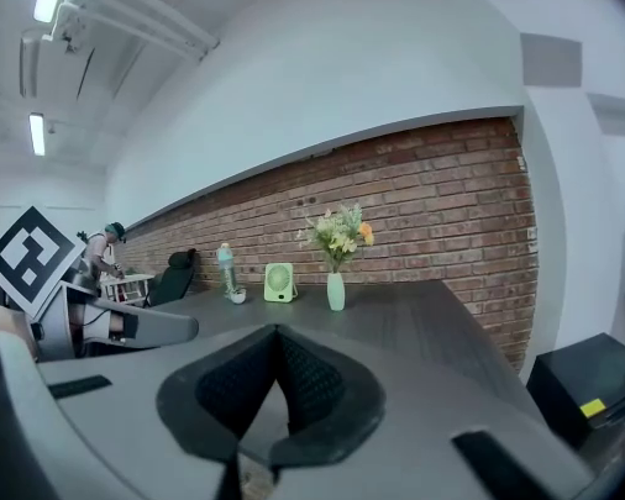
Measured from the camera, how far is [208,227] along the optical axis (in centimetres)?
127.2

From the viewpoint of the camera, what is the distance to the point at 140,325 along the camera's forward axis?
10.5 centimetres

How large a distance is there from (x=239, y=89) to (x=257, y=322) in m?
1.336

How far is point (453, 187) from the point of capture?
703 millimetres

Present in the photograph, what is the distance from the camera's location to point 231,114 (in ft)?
3.034

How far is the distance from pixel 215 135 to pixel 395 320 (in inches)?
54.02

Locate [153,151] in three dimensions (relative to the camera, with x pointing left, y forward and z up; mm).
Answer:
(1603, 1339, 1014)

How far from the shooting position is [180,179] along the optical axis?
116.3 cm

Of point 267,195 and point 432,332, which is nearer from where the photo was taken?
point 432,332

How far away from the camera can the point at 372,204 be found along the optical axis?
2.771 ft

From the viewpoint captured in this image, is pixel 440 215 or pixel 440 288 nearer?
pixel 440 288

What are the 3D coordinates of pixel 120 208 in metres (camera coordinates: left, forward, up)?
(2.847, 1.871, 0.595)

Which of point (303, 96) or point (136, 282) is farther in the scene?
point (136, 282)

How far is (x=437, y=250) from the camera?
29.91 inches

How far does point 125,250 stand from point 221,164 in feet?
9.539

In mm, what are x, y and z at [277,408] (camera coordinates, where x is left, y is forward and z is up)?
(46, 246, -252)

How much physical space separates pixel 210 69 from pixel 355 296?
6.255 ft

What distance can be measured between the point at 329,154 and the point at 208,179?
786 mm

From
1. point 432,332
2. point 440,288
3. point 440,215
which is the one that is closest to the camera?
point 432,332

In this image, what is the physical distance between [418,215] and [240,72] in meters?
1.387

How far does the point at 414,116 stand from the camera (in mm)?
610

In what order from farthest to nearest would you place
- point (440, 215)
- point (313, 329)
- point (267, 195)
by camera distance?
point (267, 195) → point (440, 215) → point (313, 329)

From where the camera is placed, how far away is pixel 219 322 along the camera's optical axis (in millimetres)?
565
